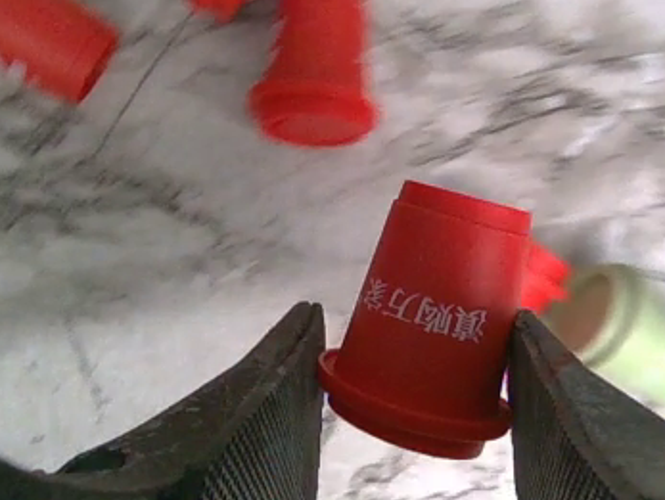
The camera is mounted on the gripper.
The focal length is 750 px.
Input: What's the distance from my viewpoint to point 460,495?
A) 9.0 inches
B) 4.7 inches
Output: A)
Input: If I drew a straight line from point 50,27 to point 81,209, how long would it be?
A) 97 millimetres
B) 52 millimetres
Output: B)
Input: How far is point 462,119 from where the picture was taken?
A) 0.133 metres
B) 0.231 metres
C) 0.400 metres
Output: B)
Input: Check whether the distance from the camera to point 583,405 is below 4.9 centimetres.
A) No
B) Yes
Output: A)
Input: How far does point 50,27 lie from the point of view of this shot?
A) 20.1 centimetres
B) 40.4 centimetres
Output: A)
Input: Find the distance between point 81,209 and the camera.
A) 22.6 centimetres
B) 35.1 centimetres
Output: A)
